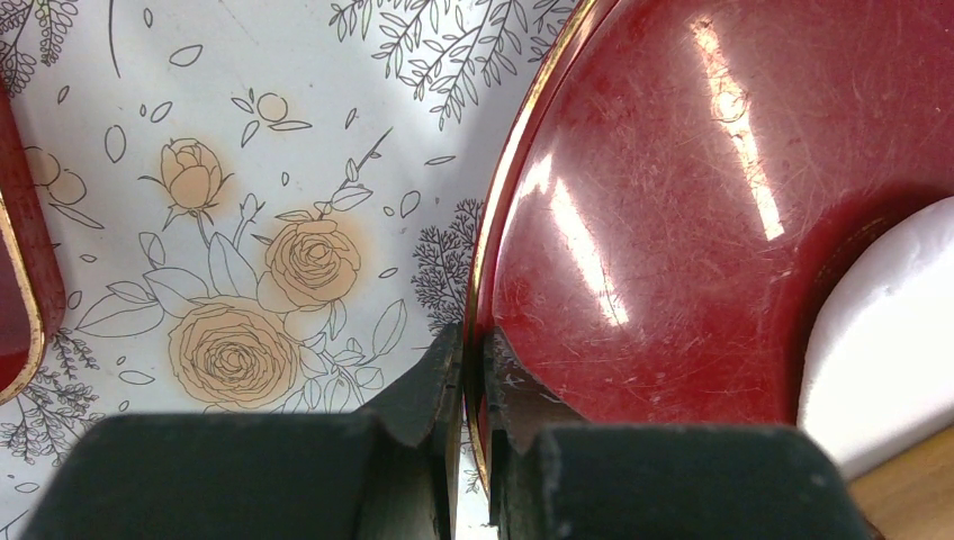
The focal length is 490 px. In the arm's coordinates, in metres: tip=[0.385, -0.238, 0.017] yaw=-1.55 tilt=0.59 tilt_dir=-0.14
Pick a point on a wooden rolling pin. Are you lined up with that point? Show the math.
Wooden rolling pin: pixel (902, 494)
Spot straight below the gripper: (471, 330)
Offset right in the image ≈ 0.157 m
Offset up in the image ≈ -0.064 m
Image right, in the arm's axes = (cos(yaw), sin(yaw)) = (cos(-1.55), sin(-1.55)) = (0.021, -1.000)
Image up, in the arm's axes = (-sin(yaw), cos(yaw)) = (1.000, 0.021)
Move = offset right * image right + offset up * image up = 0.157 * (0.021, -1.000) + (-0.064) * (1.000, 0.021) = (-0.061, -0.158) m
Goal = tip + move = (0.385, -0.238) + (-0.061, -0.158) = (0.324, -0.396) m
Length of the move = sqrt((-0.061)^2 + (-0.158)^2) = 0.169 m
Lined up (within 0.02 m)? 0.169 >= 0.02, so no
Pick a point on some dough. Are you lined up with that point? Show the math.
Dough: pixel (875, 404)
Spot straight below the gripper: (471, 330)
Offset right in the image ≈ 0.142 m
Offset up in the image ≈ -0.030 m
Image right, in the arm's axes = (cos(yaw), sin(yaw)) = (cos(-1.55), sin(-1.55)) = (0.021, -1.000)
Image up, in the arm's axes = (-sin(yaw), cos(yaw)) = (1.000, 0.021)
Move = offset right * image right + offset up * image up = 0.142 * (0.021, -1.000) + (-0.030) * (1.000, 0.021) = (-0.027, -0.143) m
Goal = tip + move = (0.385, -0.238) + (-0.027, -0.143) = (0.358, -0.381) m
Length of the move = sqrt((-0.027)^2 + (-0.143)^2) = 0.146 m
Lined up (within 0.02 m)? 0.146 >= 0.02, so no
